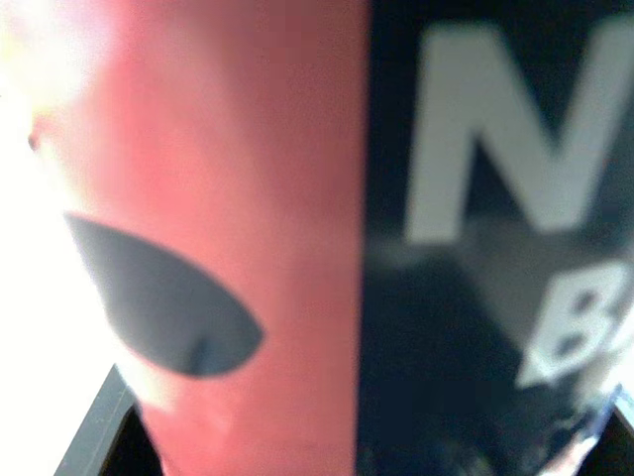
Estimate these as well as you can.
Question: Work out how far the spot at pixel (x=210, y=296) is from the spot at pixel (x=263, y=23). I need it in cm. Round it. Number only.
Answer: 3

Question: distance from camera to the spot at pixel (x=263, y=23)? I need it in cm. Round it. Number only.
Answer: 3

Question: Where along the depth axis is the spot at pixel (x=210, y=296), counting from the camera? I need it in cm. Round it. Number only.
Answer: 5

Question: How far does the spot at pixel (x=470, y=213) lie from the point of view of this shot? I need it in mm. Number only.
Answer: 41

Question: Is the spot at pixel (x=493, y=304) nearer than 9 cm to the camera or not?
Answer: Yes

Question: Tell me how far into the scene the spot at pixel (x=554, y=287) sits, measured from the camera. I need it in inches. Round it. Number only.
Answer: 2

